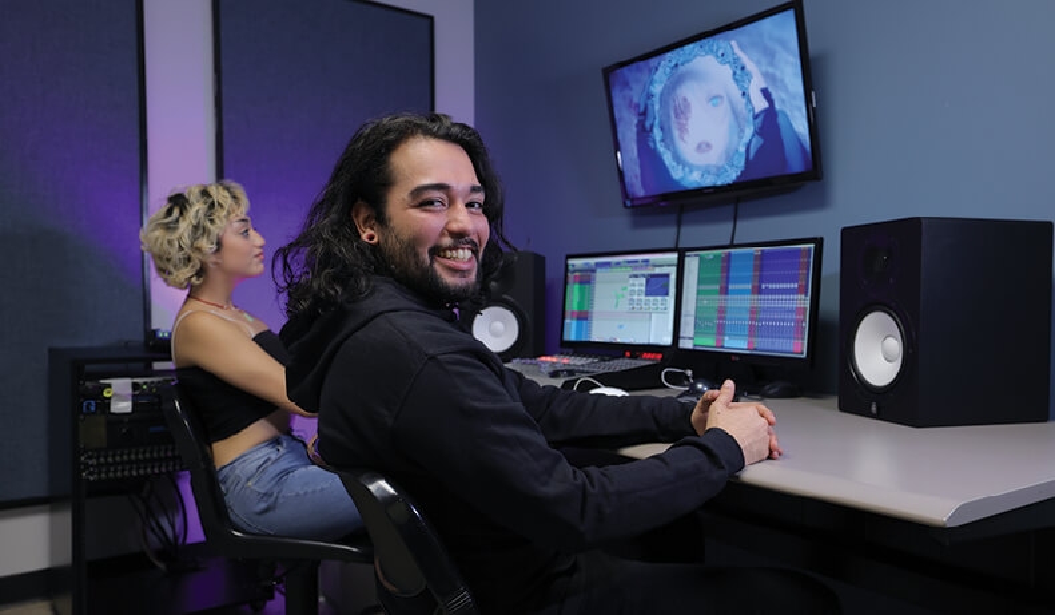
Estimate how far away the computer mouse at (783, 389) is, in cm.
184.1
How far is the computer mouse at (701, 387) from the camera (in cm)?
171.3
